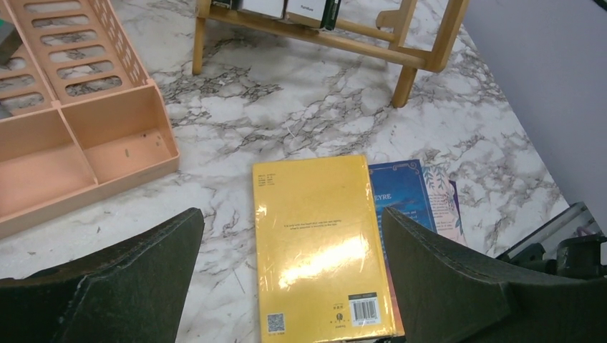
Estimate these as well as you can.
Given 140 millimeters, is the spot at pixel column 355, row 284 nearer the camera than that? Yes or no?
no
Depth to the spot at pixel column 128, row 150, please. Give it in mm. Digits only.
355
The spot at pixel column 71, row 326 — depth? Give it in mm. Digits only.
65
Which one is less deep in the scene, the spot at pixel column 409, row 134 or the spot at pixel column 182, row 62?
spot at pixel column 182, row 62
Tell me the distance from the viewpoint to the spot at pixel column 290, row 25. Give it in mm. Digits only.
395
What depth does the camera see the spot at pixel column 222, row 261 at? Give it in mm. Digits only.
357
